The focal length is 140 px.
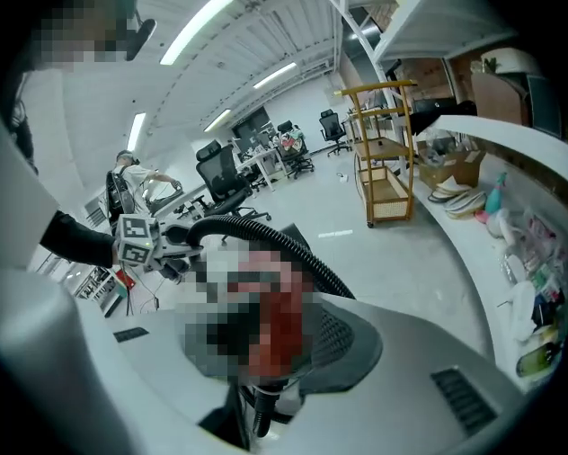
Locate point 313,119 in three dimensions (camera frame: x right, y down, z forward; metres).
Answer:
(1.077, -3.957, 4.149)

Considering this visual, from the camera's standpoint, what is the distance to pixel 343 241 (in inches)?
34.55

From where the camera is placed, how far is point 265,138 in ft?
12.267

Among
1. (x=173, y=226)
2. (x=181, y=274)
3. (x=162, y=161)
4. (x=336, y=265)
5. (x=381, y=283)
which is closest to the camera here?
(x=173, y=226)

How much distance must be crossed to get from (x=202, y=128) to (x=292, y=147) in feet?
12.792

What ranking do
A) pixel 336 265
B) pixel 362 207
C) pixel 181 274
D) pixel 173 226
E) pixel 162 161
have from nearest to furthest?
pixel 173 226 → pixel 336 265 → pixel 362 207 → pixel 181 274 → pixel 162 161

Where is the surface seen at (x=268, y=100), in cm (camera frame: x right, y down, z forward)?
(-58.6, -484.7, 403.8)

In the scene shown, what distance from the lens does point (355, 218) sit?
99.7 cm

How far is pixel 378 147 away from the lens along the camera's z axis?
0.738 meters

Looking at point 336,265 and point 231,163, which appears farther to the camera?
point 231,163

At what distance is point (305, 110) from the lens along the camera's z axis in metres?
4.030

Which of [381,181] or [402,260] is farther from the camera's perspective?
[381,181]

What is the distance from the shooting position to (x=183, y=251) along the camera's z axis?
0.894 feet

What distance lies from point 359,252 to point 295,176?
7.957 feet

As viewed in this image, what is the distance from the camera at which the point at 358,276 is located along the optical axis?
0.636m

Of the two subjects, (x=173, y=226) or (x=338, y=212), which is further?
(x=338, y=212)

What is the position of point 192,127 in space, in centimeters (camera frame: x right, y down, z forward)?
(-316.8, -349.2, 355.2)

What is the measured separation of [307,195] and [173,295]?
205.3 cm

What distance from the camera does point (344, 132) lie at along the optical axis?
2.991 metres

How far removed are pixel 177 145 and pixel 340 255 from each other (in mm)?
5602

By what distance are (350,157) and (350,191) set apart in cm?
170.0

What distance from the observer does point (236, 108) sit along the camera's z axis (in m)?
3.713

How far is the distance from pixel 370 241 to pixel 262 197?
2259 mm
